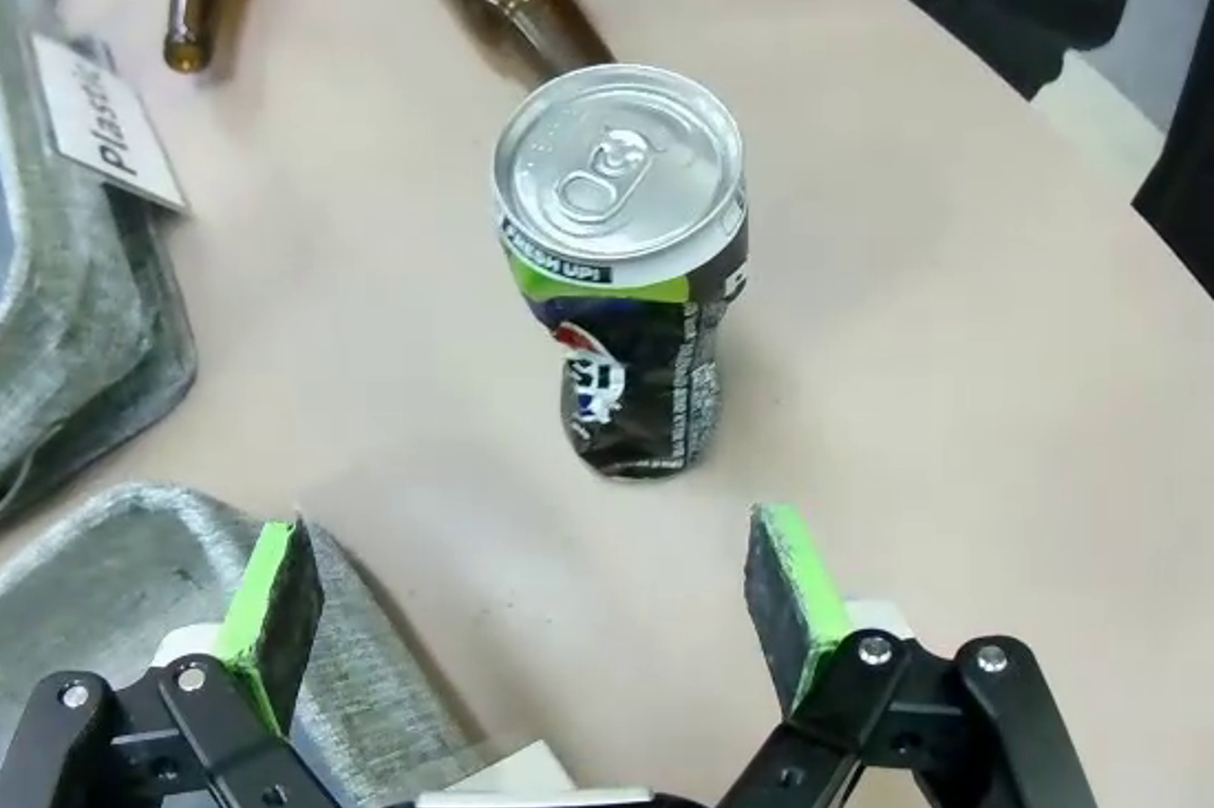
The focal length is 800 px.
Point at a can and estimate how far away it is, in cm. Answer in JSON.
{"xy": [623, 274], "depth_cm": 15.9}
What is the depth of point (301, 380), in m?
0.309
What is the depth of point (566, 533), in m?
0.264
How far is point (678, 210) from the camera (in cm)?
15.9
